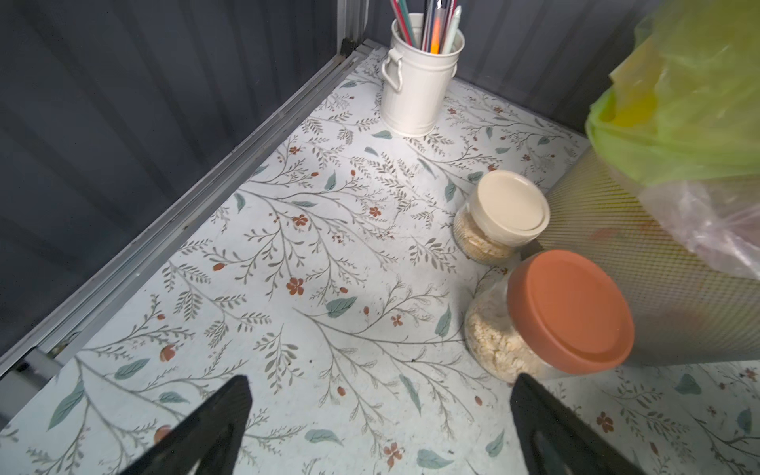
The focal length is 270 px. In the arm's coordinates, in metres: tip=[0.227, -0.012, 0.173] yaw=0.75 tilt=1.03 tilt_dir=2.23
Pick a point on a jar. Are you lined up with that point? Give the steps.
Jar: at (550, 323)
Spot straight below the gripper: (350, 402)
Gap right in the image ≈ 0.124 m
Gap up in the image ≈ 0.041 m
Image right, in the arm's axes = (cos(yaw), sin(yaw)) = (cos(0.75), sin(0.75)) = (0.732, 0.682)
Image up, in the arm's axes = (-sin(yaw), cos(yaw)) = (-0.682, 0.732)
Move = gap right × image right + gap up × image up = 0.124 × (0.732, 0.682) + 0.041 × (-0.682, 0.732) = (0.063, 0.115) m
New position = tip + move = (0.227, -0.012) + (0.063, 0.115) = (0.290, 0.103) m
Distance to move = √(0.063² + 0.115²) = 0.131 m
Lined up (within 0.02 m)? 0.131 ≥ 0.02, so no
